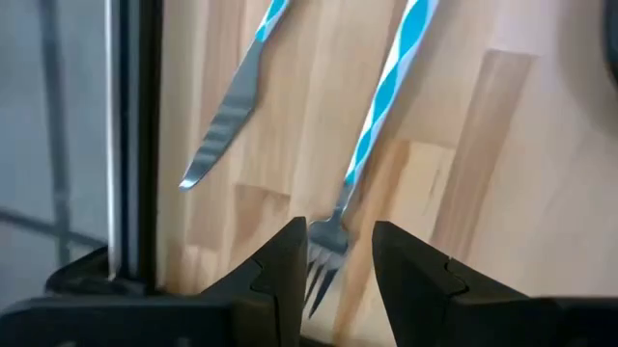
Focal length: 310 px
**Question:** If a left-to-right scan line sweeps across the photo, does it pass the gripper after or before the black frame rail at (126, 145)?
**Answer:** after

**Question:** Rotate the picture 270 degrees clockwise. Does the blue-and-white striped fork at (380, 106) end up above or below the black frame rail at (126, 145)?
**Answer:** above

